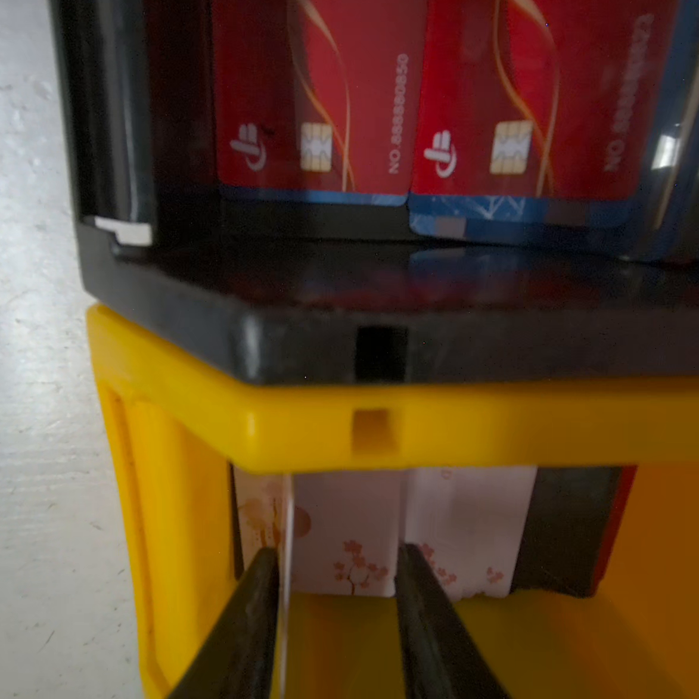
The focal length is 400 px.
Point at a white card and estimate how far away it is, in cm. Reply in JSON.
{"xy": [466, 506], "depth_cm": 13.7}
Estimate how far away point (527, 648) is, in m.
0.133
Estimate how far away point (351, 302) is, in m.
0.052
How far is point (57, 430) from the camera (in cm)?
13.2
